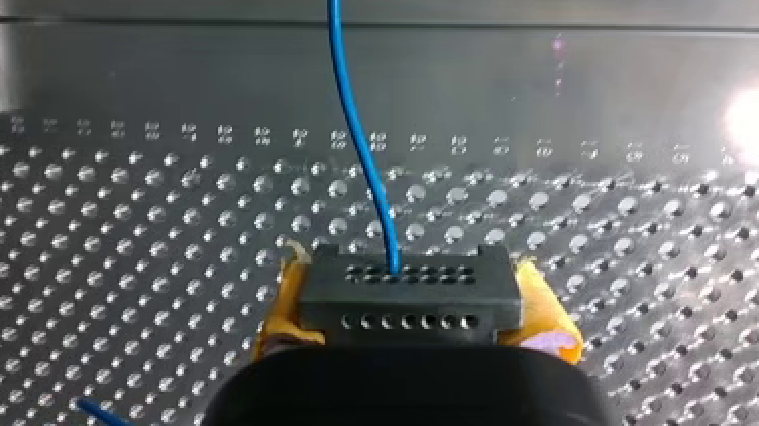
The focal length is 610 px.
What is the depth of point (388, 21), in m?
0.28
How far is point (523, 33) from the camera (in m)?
0.28
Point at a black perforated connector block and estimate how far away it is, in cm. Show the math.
Position in the image: (449, 301)
Edges: (301, 295), (519, 295)
Size in pixels = 519 - 301 = 218 px
Actual size: about 3.9 cm
Depth = focal length * actual size / size in pixels = 610 * 3.9 / 218 = 10.9 cm
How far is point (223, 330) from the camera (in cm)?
33.4
